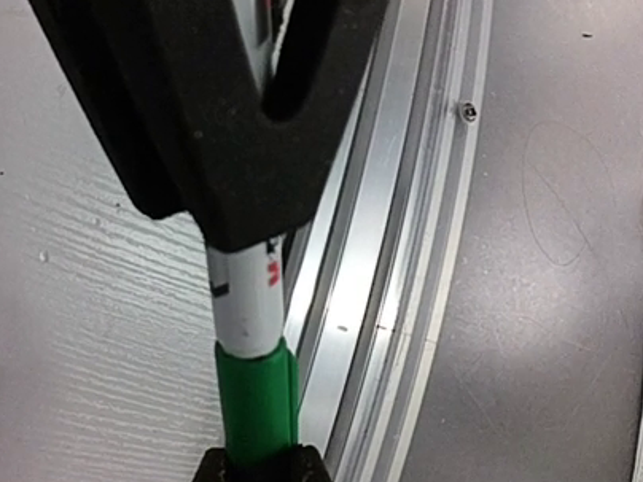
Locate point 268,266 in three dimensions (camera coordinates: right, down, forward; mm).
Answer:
(-7, 3, 69)

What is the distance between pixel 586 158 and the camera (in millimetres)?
365

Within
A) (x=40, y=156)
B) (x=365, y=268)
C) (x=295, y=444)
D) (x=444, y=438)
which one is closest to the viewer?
(x=295, y=444)

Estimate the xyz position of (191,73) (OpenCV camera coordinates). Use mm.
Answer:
(-11, -14, 44)

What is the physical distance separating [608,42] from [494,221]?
0.247 m

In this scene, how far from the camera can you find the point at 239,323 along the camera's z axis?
7.2 centimetres

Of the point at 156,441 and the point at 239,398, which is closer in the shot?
the point at 239,398

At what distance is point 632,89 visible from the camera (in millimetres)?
429

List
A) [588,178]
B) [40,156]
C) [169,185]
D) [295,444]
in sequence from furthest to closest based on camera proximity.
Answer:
[588,178] → [40,156] → [295,444] → [169,185]

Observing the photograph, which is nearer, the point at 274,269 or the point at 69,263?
the point at 274,269

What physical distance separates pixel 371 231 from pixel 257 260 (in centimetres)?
18.3

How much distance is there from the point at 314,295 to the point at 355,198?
48 mm

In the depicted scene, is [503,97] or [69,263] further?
[503,97]

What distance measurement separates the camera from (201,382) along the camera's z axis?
0.693ft

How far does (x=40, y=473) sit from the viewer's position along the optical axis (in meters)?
0.173

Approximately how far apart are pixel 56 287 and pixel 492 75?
26.1cm

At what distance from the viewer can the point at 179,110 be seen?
0.045 metres

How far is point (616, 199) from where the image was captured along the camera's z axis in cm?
39.2

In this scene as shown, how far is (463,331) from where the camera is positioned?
11.07 inches

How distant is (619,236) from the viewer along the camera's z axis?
394 mm

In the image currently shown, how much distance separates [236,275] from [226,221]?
0.013 meters

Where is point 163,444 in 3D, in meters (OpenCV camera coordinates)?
(-0.062, 0.083, 0.201)

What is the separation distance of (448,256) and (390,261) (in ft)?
0.128
